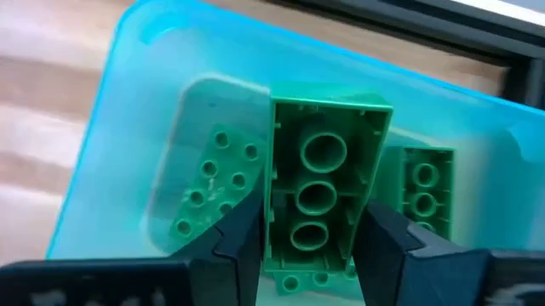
If this photo were flipped horizontally, left to right, would the green brick at (415, 178) be on the left or right side of the green block at (329, 123)? left
In a depth map where nearer surfaces are rendered brighter, which of the green brick at (415, 178) or the green block at (329, 123) would appear darker? the green brick
If the photo is cropped starting at the upper edge, would the green brick at (415, 178) be removed before the green block at (329, 123)? no
Suppose the green block at (329, 123) was accidentally set down in the green brick at (415, 178)'s spot. To return it, should it go left or right in this view? left
If the camera's far clipping plane were pulled steadily inward, which of the green block at (329, 123) or the green brick at (415, 178) would get clipped first? the green brick
